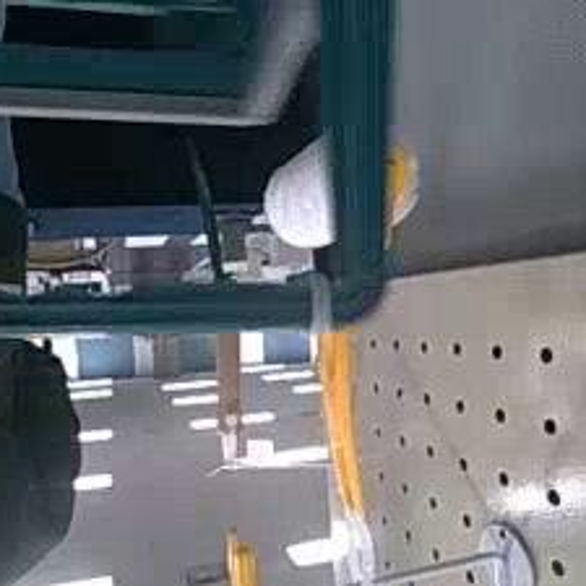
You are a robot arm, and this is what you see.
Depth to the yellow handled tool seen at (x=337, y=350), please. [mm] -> 225mm
